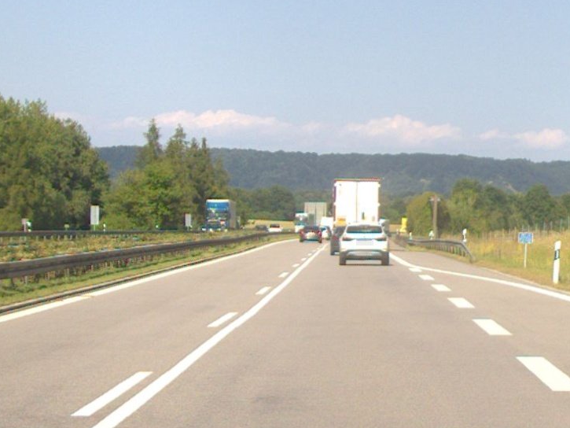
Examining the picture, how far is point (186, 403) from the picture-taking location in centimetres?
2205

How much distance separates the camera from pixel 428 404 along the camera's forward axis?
866 inches

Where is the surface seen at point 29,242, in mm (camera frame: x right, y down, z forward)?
(-5476, 618, 58087)

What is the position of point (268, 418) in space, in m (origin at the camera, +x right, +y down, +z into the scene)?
(-0.12, 1.53, 20.23)

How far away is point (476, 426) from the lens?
1941 centimetres

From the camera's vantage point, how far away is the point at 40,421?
20.0 m

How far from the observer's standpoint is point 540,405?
21.9 metres

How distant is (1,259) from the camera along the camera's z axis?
159 feet

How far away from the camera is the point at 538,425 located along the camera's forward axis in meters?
19.8

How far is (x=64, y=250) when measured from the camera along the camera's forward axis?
57.3m

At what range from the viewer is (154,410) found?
2106cm
